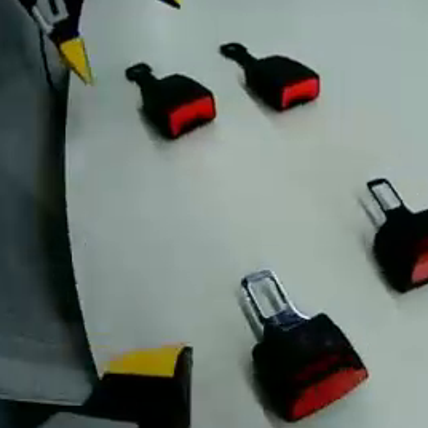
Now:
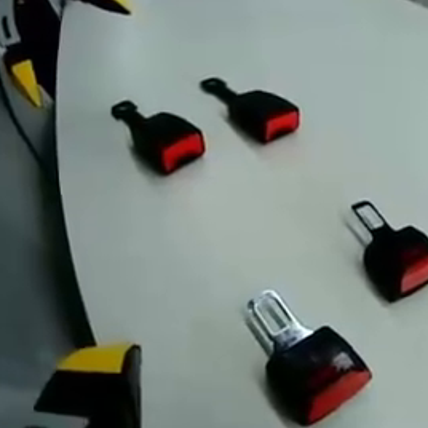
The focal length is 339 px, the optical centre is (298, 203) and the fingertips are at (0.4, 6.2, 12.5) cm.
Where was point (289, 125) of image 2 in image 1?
[309, 93]
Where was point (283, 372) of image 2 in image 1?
[271, 361]
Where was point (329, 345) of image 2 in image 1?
[324, 336]
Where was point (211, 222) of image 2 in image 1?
[215, 192]
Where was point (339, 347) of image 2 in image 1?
[334, 339]
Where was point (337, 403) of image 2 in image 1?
[327, 400]
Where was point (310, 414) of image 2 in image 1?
[295, 410]
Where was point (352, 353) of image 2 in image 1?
[347, 347]
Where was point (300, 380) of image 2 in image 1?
[288, 372]
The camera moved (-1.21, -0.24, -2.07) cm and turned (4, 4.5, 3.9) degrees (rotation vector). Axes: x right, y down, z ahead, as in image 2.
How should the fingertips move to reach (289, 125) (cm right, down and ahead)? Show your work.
Same point in image 1: (309, 93)
Lens distortion: small
With the camera's turn undone = (309, 93) rotated by (-4, -4.5, -3.9) degrees = (276, 119)
Disparity in x = 276 - 289 = -13 px
Pixels from centre = 276 - 298 = -22 px
Depth = (focal length * move right - pixels from centre * move ahead) / disparity = (339 * (-1.21) - (-22) * (-2.07)) / (-13) = (-410.19 - 45.54) / (-13) = -455.73 / (-13) = 35.1 cm
Right of the camera: about -1.0 cm
Down from the camera: about -8.3 cm
Offset = (right, down, depth) - fingertips = (-1.0, -8.3, 35.1) - (0.4, 6.2, 12.5) = (-1.4, -14.5, 22.6) cm
Between the fingers? no
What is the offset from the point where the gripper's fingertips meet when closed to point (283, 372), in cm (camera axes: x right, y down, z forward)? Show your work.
Same point in image 1: (271, 361)
Lens distortion: noticeable, but triangulation still works here
With the camera's turn undone = (271, 361) rotated by (-4, -4.5, -3.9) degrees = (255, 395)
Disparity in x = 255 - 283 = -28 px
Pixels from centre = 255 - 298 = -43 px
Depth = (focal length * move right - pixels from centre * move ahead) / disparity = (339 * (-1.21) - (-43) * (-2.07)) / (-28) = (-410.19 - 89.01) / (-28) = -499.2 / (-28) = 17.8 cm
Right of the camera: about -0.9 cm
Down from the camera: about 9.8 cm
Offset = (right, down, depth) - fingertips = (-0.9, 9.8, 17.8) - (0.4, 6.2, 12.5) = (-1.3, 3.6, 5.3) cm
Between the fingers? no
